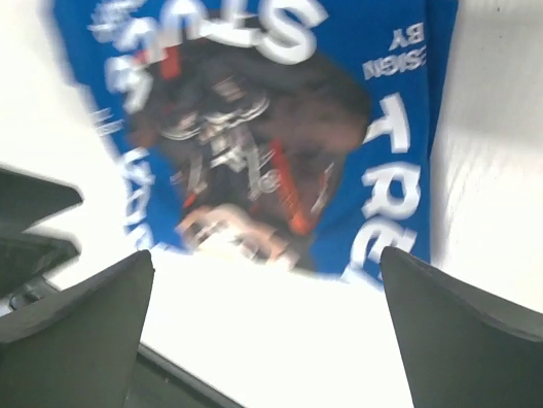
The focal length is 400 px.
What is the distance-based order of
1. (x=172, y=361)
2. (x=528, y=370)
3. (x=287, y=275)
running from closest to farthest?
1. (x=528, y=370)
2. (x=287, y=275)
3. (x=172, y=361)

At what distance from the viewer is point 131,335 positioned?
124 mm

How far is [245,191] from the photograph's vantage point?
0.797 feet

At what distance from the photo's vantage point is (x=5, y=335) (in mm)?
73

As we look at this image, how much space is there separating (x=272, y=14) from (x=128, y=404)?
51.3cm

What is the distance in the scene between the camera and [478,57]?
0.184 meters

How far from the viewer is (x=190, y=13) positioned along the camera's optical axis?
0.225m

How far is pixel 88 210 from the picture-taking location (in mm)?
394

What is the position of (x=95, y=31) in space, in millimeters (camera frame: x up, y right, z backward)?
(115, -118, -265)

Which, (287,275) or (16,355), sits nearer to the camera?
(16,355)

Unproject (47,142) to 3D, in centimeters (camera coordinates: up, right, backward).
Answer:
(6.0, -21.9, -38.7)

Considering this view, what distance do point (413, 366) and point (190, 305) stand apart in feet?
0.914

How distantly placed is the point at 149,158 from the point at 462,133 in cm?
19.8

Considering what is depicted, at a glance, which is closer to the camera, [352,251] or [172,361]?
[352,251]

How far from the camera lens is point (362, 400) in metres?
0.302

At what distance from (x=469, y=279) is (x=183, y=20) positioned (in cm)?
21.8

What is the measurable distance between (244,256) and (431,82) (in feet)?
0.493

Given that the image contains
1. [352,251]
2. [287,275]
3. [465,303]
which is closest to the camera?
[465,303]

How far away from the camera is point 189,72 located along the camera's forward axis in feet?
0.781

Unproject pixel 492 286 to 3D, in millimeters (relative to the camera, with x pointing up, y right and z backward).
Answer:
(-45, 120, -218)

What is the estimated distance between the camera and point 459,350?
0.090 m

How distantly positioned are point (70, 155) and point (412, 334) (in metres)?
0.357

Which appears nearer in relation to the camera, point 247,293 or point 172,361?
point 247,293
